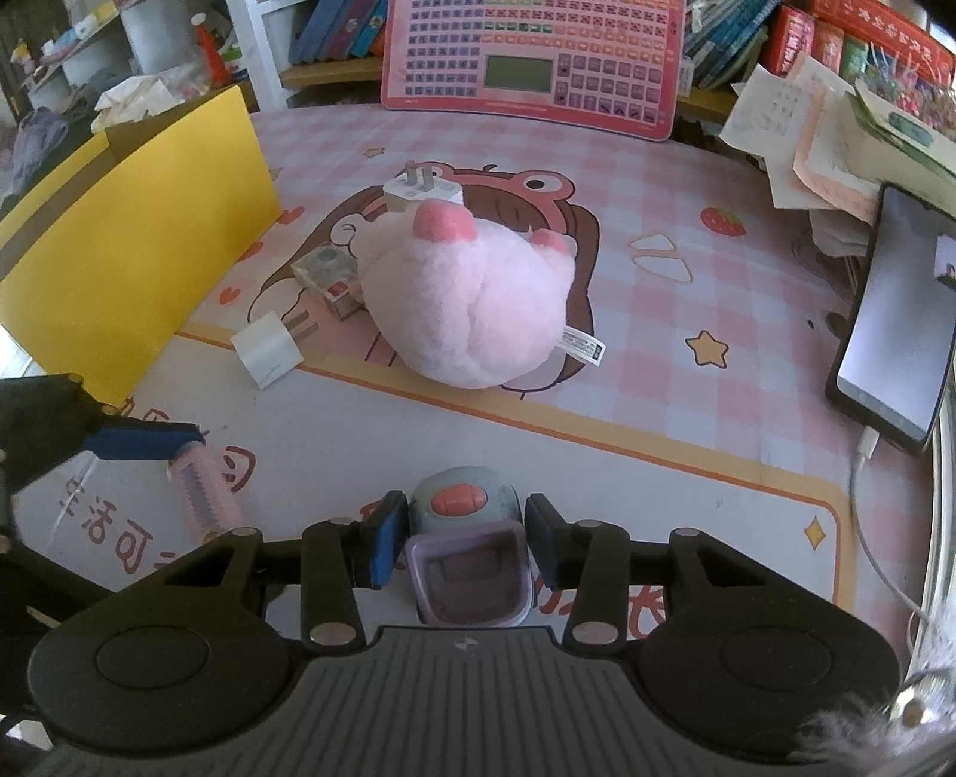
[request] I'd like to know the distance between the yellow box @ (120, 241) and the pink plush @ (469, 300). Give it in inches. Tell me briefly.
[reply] roughly 8.4 inches
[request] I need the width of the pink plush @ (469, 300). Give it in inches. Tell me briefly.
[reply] Best guess: 2.5 inches.
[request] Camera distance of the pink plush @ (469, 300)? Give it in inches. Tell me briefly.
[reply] 6.0 inches.
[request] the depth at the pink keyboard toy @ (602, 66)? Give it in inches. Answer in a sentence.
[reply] It's roughly 12.9 inches from the lens.
